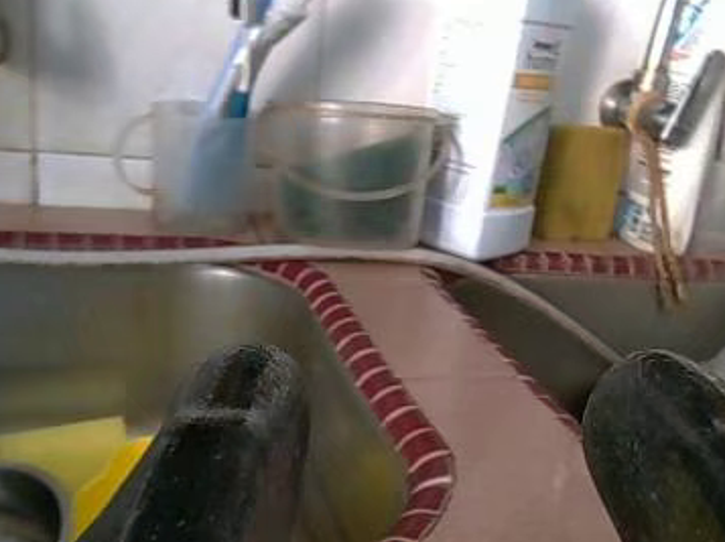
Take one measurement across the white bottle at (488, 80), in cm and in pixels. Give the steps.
Physical span ≈ 8.0 cm
Edge pixels: (435, 69), (552, 95)
Span in the image = √((552 − 435)² + (95 − 69)²) = 120 px
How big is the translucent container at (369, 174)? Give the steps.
Physical span ≈ 9.9 cm
Edge pixels: (273, 170), (429, 178)
Span in the image = √((429 − 273)² + (178 − 170)²) = 156 px
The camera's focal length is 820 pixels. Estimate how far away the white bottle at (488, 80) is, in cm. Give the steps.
Distance from the camera = focal length × physical span ÷ span in the image = 820 × 8.0 ÷ 120 = 54.7 cm
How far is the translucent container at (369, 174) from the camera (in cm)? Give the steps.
Distance from the camera = focal length × physical span ÷ span in the image = 820 × 9.9 ÷ 156 = 52.0 cm
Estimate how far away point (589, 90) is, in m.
0.64
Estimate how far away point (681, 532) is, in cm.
7.9
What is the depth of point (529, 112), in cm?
53.7
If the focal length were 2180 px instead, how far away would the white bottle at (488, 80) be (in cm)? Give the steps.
Distance from the camera = focal length × physical span ÷ span in the image = 2180 × 8.0 ÷ 120 = 145.3 cm
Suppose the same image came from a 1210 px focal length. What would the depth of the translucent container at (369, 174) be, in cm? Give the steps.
Distance from the camera = focal length × physical span ÷ span in the image = 1210 × 9.9 ÷ 156 = 76.8 cm
